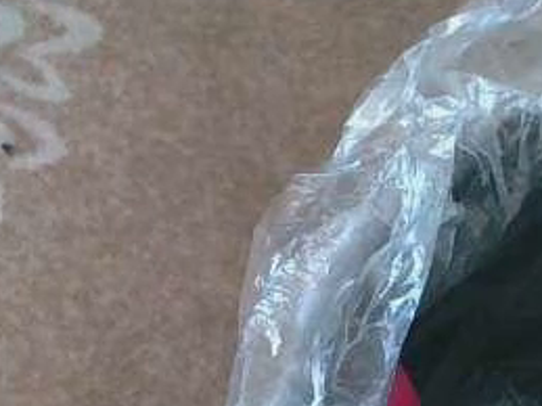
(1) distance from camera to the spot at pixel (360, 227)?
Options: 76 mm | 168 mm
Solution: 168 mm
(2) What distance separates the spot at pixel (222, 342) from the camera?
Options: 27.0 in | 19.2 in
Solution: 19.2 in
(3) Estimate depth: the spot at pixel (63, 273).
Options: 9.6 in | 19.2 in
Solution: 19.2 in
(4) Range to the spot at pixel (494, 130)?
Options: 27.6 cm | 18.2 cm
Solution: 18.2 cm
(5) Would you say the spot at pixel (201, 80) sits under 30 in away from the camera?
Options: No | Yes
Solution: Yes
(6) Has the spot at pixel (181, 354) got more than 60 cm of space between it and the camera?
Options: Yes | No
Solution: No
